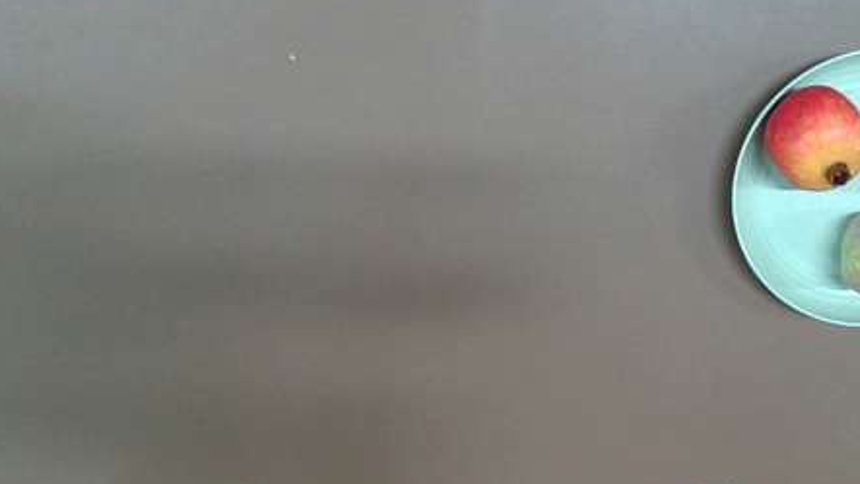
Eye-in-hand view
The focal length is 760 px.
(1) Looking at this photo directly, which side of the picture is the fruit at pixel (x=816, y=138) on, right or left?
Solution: Right
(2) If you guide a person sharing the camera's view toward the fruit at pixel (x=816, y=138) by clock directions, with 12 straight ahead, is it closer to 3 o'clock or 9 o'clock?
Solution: 3 o'clock
